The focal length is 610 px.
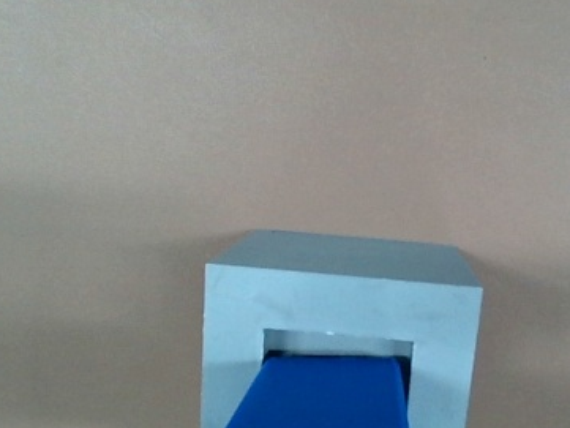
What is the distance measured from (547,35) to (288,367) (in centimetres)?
17.4

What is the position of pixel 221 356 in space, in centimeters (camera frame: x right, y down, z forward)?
(-2.1, 4.7, 20.4)

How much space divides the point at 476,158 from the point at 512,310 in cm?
7.1

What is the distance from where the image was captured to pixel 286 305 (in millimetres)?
200

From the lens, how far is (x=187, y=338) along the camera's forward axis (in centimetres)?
28.9

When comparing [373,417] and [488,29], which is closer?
[373,417]

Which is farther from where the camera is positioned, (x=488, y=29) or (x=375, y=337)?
(x=488, y=29)

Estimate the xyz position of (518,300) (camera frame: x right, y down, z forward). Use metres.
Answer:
(0.106, 0.039, 0.263)

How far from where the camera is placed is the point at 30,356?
301 millimetres

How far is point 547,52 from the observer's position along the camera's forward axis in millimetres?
250

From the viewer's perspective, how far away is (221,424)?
20.6cm

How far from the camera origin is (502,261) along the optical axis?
0.860 feet

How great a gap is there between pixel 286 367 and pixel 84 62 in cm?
16.6

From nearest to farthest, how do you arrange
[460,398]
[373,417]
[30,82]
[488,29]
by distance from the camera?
1. [373,417]
2. [460,398]
3. [488,29]
4. [30,82]

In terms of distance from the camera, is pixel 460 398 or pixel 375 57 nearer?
pixel 460 398

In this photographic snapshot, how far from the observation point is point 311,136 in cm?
26.9

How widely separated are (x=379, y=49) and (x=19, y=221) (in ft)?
0.588

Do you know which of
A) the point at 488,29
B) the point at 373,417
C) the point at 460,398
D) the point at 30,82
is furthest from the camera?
the point at 30,82

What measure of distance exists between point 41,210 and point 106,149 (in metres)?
0.042

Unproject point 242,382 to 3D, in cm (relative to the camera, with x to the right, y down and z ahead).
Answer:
(-1.4, 5.7, 20.4)

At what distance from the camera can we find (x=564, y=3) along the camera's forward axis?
0.808 ft

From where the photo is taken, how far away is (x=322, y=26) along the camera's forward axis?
26.3 centimetres

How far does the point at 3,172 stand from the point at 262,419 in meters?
0.194
